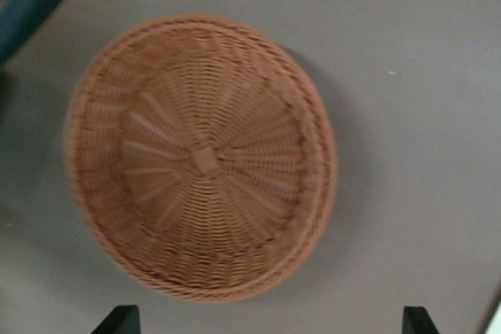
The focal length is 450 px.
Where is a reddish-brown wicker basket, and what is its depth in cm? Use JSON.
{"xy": [202, 158], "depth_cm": 48.1}
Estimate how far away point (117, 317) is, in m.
0.14
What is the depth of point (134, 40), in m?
0.44
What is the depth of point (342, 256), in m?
0.49
